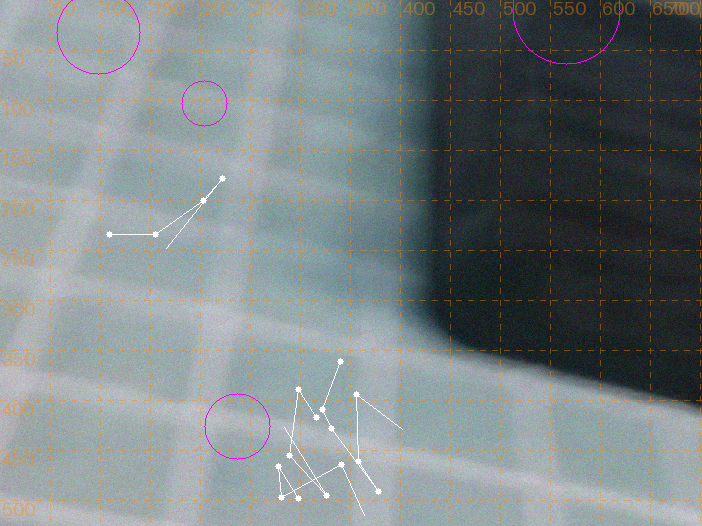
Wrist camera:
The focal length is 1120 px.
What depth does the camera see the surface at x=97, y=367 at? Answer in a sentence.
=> The camera is separated from the surface at x=97, y=367 by 12.8 in.
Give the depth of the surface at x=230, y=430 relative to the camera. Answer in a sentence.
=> The z-distance from the camera to the surface at x=230, y=430 is 12.5 in.
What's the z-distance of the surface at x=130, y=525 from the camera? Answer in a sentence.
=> From the viewpoint of this photo, the surface at x=130, y=525 is 11.3 in away.
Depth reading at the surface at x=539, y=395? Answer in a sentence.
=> The photo places the surface at x=539, y=395 at a depth of 14.0 in.
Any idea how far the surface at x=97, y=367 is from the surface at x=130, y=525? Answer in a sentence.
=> The segment joining the surface at x=97, y=367 and the surface at x=130, y=525 has a length of 2.2 in.
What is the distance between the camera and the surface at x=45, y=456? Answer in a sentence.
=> Relative to the camera, the surface at x=45, y=456 sits at a depth of 11.7 in.
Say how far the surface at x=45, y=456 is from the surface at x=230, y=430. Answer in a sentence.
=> The Euclidean distance from the surface at x=45, y=456 to the surface at x=230, y=430 measures 1.9 in.
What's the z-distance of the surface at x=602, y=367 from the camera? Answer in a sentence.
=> From where the picture was taken, the surface at x=602, y=367 is about 14.4 in away.
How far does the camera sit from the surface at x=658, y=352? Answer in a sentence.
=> The distance from the camera to the surface at x=658, y=352 is 14.4 in.
